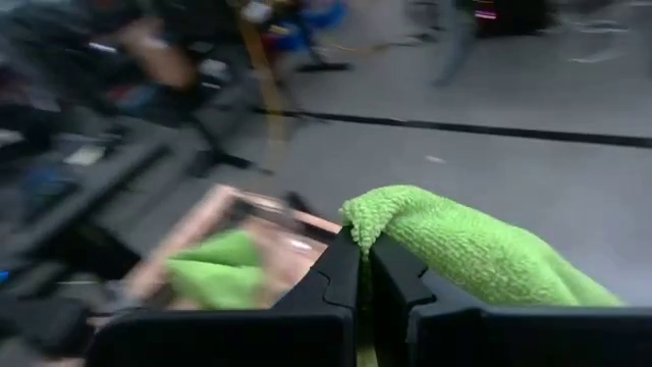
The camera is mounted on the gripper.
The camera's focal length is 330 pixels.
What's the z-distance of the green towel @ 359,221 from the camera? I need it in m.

Roughly 0.10 metres.

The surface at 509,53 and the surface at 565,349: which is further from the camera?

Farther: the surface at 509,53

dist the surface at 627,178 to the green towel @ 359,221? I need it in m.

Straight line: 1.82 metres.

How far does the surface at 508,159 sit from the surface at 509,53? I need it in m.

Roughly 1.10 metres.

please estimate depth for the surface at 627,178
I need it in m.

Approximately 1.41 metres.

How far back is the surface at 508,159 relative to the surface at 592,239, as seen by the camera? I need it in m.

0.44 metres farther.

